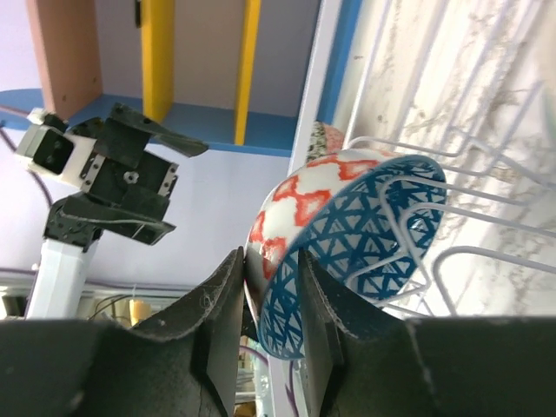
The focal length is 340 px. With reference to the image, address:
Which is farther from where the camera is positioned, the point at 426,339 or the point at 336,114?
the point at 336,114

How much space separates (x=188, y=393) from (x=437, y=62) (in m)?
0.30

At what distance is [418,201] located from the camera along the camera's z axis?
17.9 cm

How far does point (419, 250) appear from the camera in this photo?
18.8 cm

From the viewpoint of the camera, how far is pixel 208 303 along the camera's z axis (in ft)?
0.29

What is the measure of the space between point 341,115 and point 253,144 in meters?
0.14

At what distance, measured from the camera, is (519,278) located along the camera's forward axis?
0.18 metres

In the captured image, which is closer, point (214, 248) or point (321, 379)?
point (321, 379)

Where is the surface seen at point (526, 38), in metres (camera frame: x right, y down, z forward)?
(0.144, -0.098, 0.193)

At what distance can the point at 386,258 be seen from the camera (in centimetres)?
19.1

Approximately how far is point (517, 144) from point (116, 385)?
0.23 metres

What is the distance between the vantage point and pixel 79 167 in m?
0.37

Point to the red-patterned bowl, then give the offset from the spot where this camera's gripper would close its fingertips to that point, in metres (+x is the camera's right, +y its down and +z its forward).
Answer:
[347,234], offset (0.040, -0.007, 0.031)

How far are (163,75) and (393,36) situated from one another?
376 mm

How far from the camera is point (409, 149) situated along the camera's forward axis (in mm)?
303

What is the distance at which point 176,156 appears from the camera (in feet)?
2.40

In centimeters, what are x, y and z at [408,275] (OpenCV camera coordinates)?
(7.6, 3.8, 19.4)

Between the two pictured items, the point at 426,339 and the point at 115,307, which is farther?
the point at 115,307
